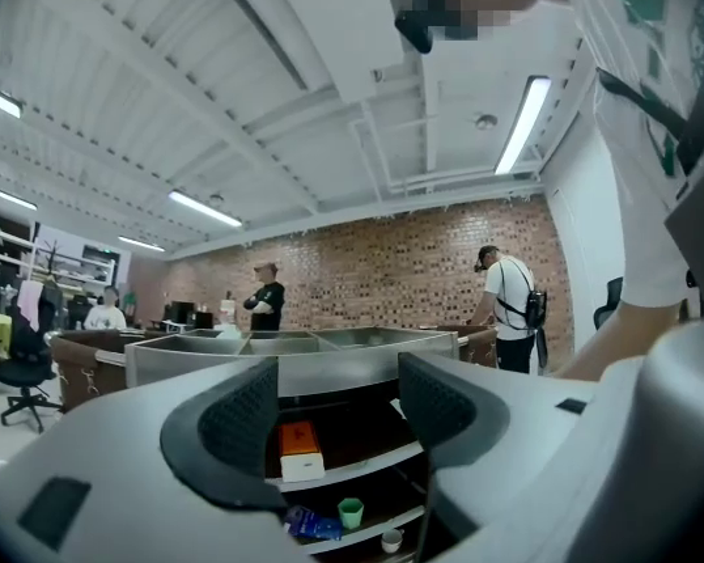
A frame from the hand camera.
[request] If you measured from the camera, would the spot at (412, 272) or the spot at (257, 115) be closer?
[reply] The spot at (257, 115) sits closer.
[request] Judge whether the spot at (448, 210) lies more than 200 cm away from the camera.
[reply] yes
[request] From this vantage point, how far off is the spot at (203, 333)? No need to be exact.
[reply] It's 65 cm away.
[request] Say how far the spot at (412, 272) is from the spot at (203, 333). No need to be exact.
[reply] Looks like 241 cm.
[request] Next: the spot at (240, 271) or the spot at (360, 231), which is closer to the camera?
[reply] The spot at (360, 231) is closer to the camera.
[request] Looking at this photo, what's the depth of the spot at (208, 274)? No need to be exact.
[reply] It's about 399 cm away.
